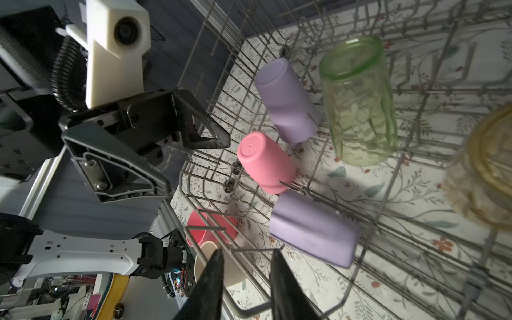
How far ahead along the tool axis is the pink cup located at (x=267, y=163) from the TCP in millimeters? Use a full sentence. Ignoring sideways offset, the pink cup located at (x=267, y=163) is ahead of the fingertips along the tool axis by 187 millimetres.
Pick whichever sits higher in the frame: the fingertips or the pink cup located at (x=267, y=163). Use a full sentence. The pink cup located at (x=267, y=163) is higher in the frame.
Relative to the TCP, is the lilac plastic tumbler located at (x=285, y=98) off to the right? Yes.
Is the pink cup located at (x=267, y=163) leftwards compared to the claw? No.
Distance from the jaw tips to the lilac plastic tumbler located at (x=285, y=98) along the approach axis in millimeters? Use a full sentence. In the gripper's forward direction, the gap from the tips to the lilac plastic tumbler located at (x=285, y=98) measures 226 millimetres.
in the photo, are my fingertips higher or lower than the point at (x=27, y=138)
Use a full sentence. The fingertips are lower in the photo.
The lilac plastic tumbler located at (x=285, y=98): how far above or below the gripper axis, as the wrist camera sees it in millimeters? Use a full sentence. In the wrist camera image, the vertical offset of the lilac plastic tumbler located at (x=285, y=98) from the gripper's pointing line is 40 millimetres up.
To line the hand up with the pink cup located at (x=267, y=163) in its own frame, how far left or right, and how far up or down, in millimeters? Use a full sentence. To line the gripper up with the pink cup located at (x=267, y=163) in its own frame, it should move 28 millimetres right and 48 millimetres down.
